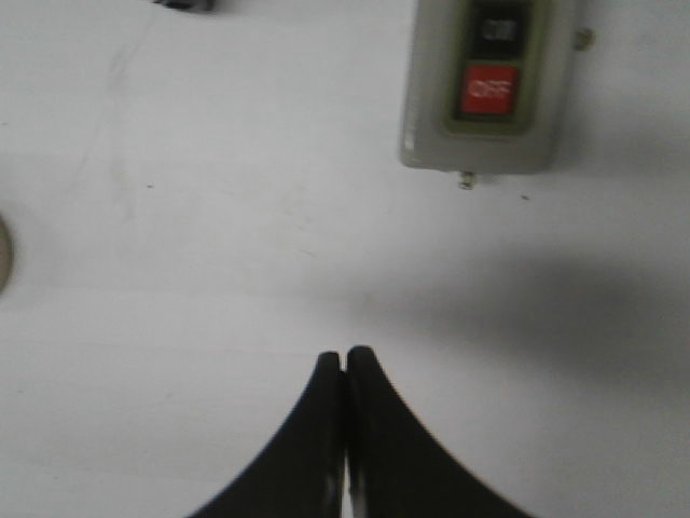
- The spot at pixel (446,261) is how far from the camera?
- 266 mm
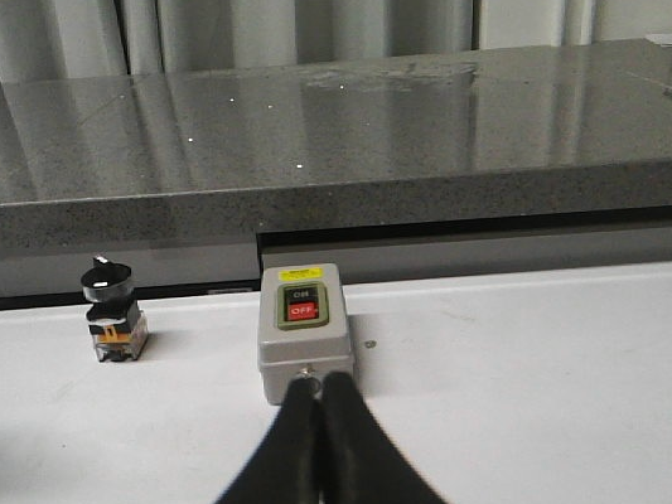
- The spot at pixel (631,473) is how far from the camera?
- 338 mm
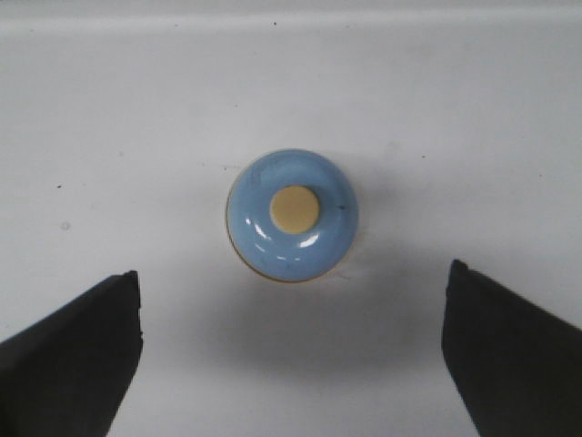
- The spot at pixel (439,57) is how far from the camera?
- 235 mm
